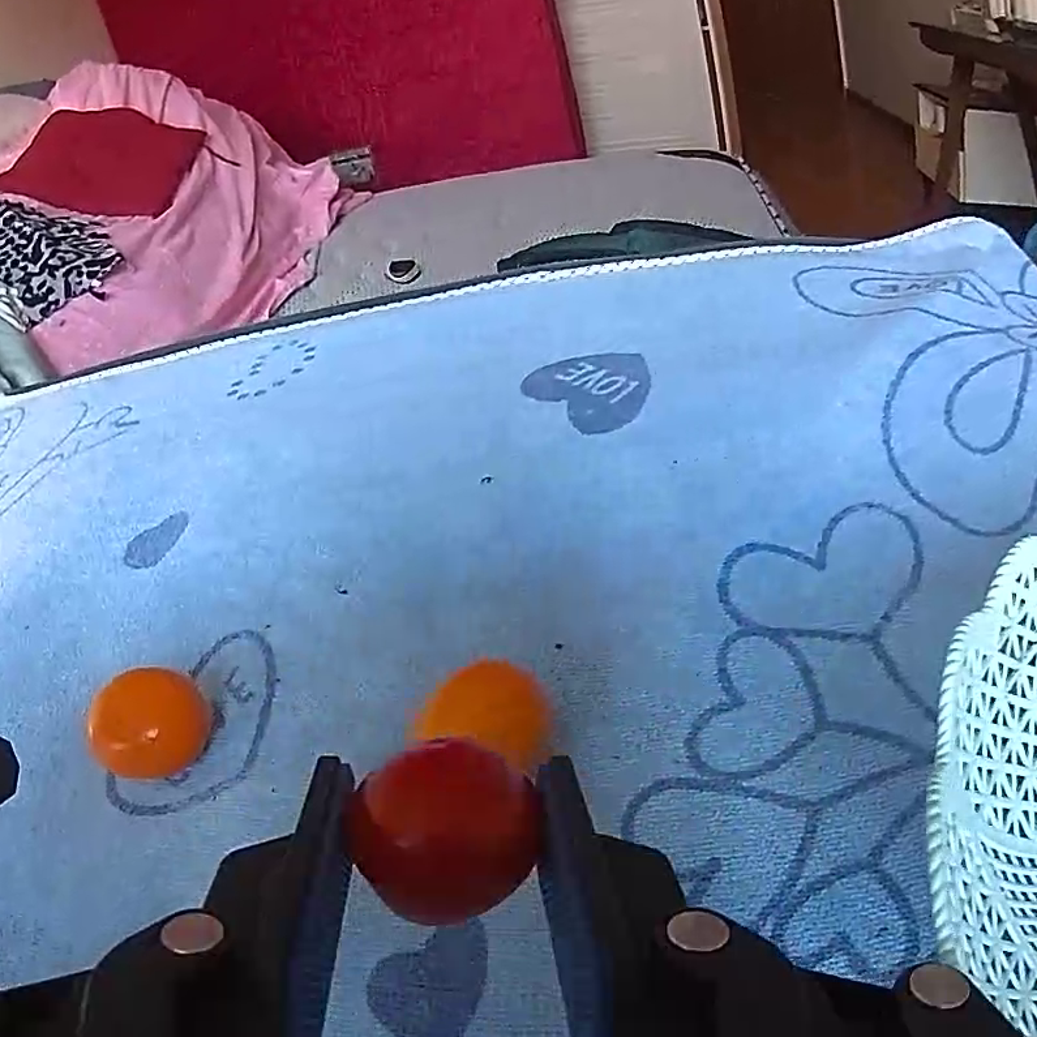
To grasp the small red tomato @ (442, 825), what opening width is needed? 2.7cm.
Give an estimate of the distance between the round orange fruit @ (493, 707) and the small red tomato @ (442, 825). 10.3cm.
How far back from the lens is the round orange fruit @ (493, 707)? 20.9cm.
